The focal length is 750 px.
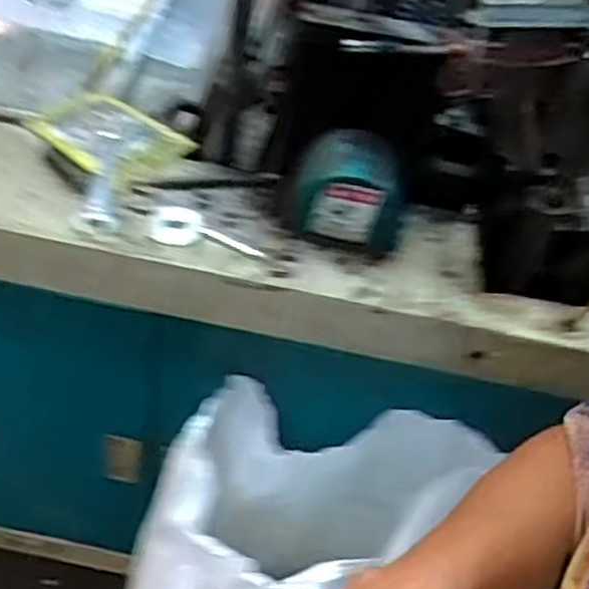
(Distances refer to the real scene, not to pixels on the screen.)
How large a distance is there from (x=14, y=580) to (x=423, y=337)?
103.5 centimetres

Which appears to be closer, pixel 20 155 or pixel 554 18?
pixel 554 18

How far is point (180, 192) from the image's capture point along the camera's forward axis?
776mm

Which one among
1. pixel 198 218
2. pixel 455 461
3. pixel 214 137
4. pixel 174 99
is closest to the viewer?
pixel 198 218

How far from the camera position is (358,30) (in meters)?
0.71

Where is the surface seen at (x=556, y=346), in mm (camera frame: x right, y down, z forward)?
(244, 51, 719)

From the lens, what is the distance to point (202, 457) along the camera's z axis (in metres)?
0.72

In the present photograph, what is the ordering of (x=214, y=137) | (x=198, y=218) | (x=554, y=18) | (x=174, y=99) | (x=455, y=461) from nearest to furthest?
(x=554, y=18) → (x=198, y=218) → (x=455, y=461) → (x=214, y=137) → (x=174, y=99)

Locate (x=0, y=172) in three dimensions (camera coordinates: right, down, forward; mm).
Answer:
(-303, -125, 768)

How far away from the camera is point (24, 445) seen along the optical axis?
3.284 feet

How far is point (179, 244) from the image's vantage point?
725 millimetres

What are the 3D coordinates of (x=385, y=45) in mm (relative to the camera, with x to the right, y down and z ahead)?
(79, -217, 696)

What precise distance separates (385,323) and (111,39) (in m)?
0.64

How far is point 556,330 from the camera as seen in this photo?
719 millimetres

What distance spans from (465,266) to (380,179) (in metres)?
0.14

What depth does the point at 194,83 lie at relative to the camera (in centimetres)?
109.2

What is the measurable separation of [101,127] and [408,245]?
1.182 ft

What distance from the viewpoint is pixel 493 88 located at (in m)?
0.69

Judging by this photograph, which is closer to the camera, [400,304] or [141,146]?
[400,304]

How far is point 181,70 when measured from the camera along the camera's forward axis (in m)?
1.09

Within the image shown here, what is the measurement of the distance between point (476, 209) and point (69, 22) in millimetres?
654

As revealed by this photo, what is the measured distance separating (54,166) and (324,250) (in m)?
0.30

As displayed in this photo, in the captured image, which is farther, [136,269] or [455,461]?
[455,461]
